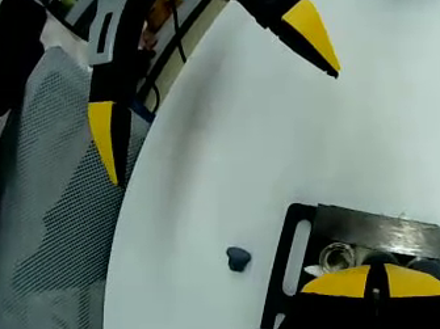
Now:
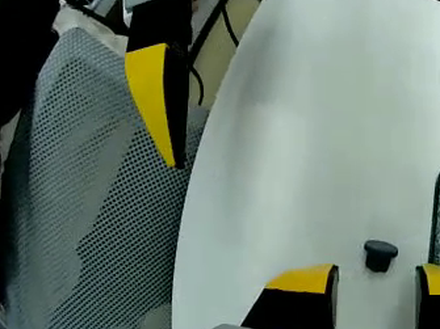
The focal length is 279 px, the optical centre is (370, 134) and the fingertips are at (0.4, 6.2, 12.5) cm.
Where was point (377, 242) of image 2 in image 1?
[237, 249]
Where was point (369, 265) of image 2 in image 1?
[230, 266]
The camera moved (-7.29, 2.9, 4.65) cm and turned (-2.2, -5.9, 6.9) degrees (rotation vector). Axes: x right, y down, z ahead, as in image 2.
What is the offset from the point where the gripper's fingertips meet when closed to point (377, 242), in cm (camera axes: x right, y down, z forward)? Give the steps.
Match in image 1: (237, 249)
Lens distortion: too large to triangulate
Estimated depth ≈ 14.8 cm
Right of the camera ≈ 0.4 cm
Down from the camera ≈ 6.1 cm
From the fingertips = (right, down, depth) - fingertips = (0.4, 6.1, 14.8) - (0.4, 6.2, 12.5) = (0.0, -0.1, 2.3) cm
Would the fingertips close on that exact spot? no
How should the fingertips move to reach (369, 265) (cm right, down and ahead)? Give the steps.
Match in image 1: (230, 266)
Lens distortion: too large to triangulate
Estimated depth ≈ 13.8 cm
Right of the camera ≈ 0.0 cm
Down from the camera ≈ 7.1 cm
From the fingertips = (right, down, depth) - fingertips = (0.0, 7.1, 13.8) - (0.4, 6.2, 12.5) = (-0.4, 0.9, 1.3) cm
Would the fingertips close on that exact spot? maybe
